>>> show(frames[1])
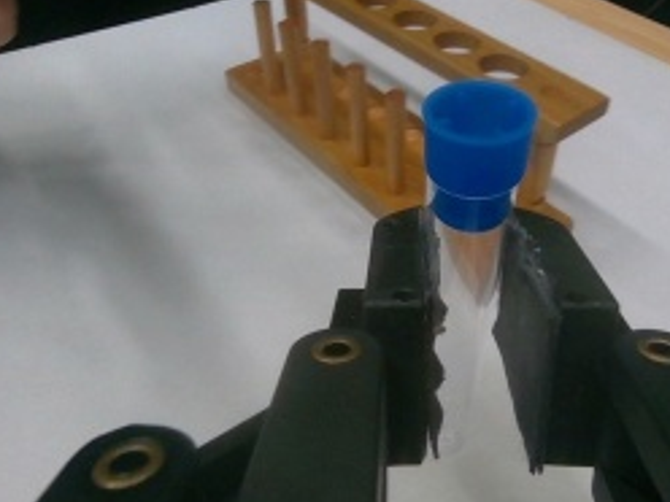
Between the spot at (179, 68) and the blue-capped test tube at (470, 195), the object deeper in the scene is the spot at (179, 68).
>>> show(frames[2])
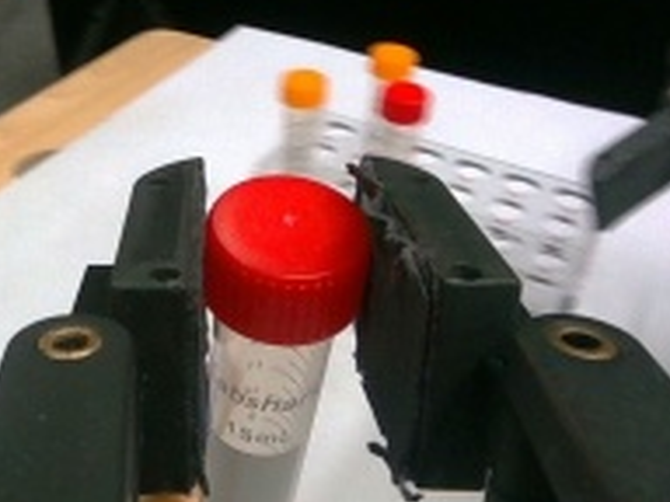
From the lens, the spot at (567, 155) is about 54cm away.
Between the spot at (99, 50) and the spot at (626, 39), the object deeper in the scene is the spot at (99, 50).
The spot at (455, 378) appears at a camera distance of 7cm.
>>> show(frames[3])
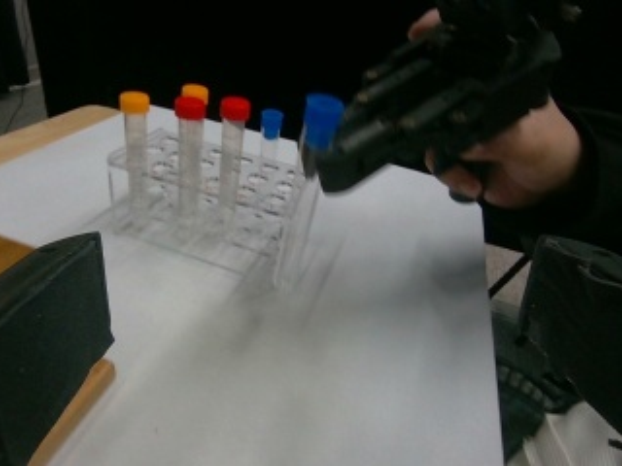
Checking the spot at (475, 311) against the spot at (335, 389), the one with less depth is the spot at (335, 389).
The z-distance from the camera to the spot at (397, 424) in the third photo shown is 25cm.
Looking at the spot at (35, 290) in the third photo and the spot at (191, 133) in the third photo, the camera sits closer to the spot at (35, 290) in the third photo.
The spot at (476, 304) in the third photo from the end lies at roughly 9cm from the camera.
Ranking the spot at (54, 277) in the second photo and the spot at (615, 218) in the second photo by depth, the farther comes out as the spot at (54, 277) in the second photo.
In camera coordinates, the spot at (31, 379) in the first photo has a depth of 26cm.
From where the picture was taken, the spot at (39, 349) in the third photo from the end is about 27cm away.
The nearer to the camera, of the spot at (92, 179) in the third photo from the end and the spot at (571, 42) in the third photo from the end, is the spot at (92, 179) in the third photo from the end.
